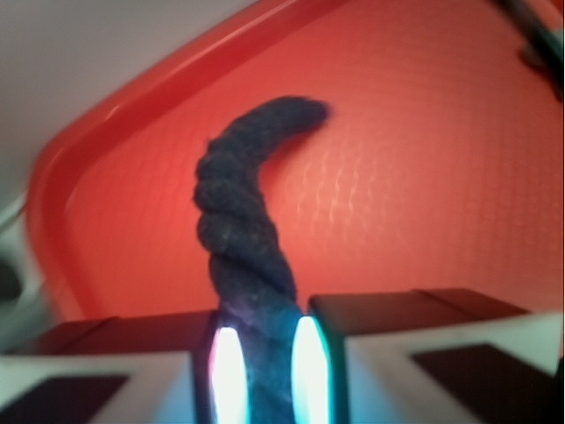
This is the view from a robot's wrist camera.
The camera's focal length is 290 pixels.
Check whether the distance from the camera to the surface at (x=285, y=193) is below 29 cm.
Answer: yes
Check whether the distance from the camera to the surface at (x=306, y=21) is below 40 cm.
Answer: yes
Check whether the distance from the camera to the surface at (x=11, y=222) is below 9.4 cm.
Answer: no
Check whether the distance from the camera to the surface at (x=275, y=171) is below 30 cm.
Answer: yes
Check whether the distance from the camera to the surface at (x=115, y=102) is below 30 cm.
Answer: yes
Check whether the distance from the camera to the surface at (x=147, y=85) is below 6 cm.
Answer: no
